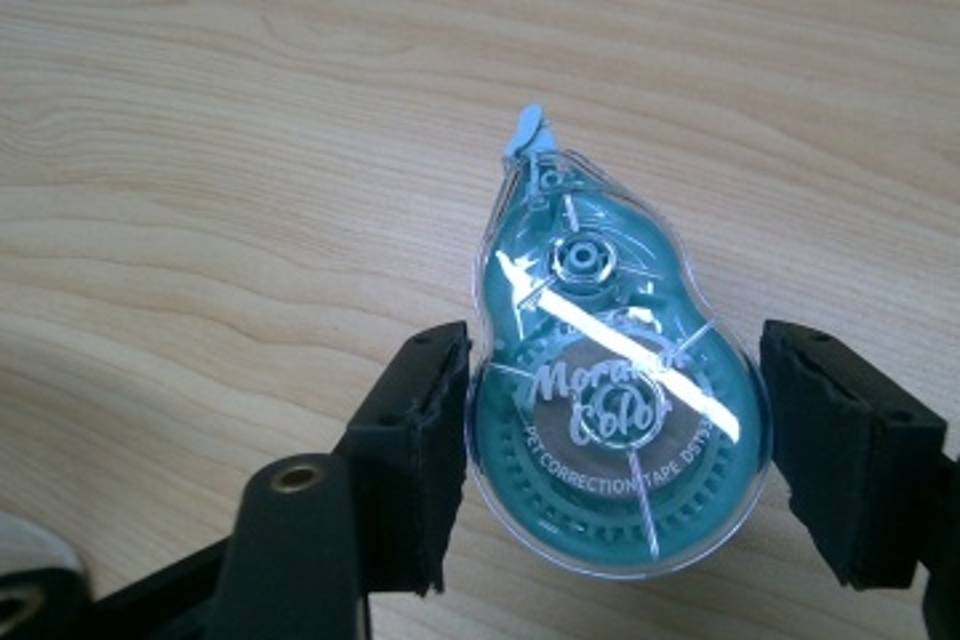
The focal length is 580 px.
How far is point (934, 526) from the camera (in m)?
0.068
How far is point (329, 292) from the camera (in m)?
0.182
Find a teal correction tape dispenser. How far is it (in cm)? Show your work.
Pixel: (617, 412)
Endpoints: (610, 577), (632, 196)
Size in the image = sqrt((632 - 610)^2 + (577 - 196)^2) = 382 px
Real size: about 5.7 cm
Distance = focal length * real size / size in the image = 580 * 5.7 / 382 = 8.7 cm
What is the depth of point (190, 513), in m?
0.157
